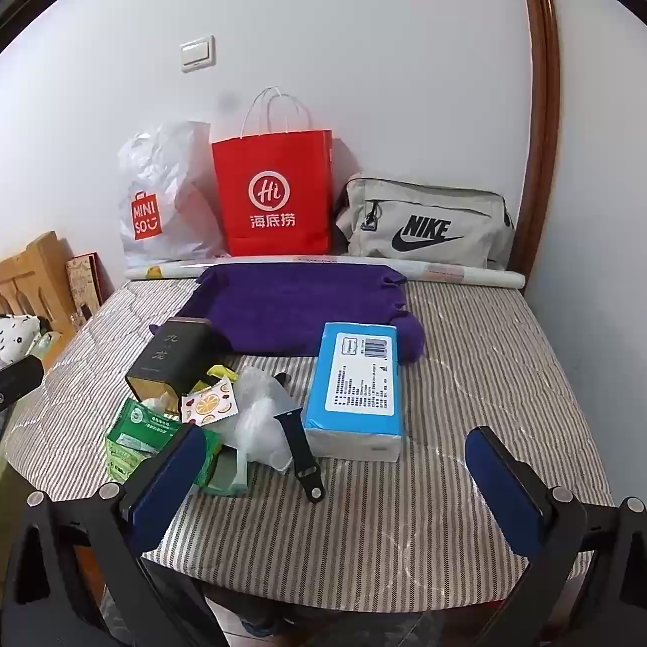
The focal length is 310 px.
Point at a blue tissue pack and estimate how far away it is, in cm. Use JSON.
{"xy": [353, 414], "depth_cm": 27.3}
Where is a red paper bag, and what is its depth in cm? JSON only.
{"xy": [275, 178], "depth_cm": 53.1}
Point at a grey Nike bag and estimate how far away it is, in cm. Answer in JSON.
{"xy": [386, 216], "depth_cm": 55.4}
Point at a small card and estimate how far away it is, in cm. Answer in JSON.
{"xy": [215, 403], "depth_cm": 29.6}
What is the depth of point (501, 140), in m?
0.533
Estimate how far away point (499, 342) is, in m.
0.439
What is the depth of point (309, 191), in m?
0.550
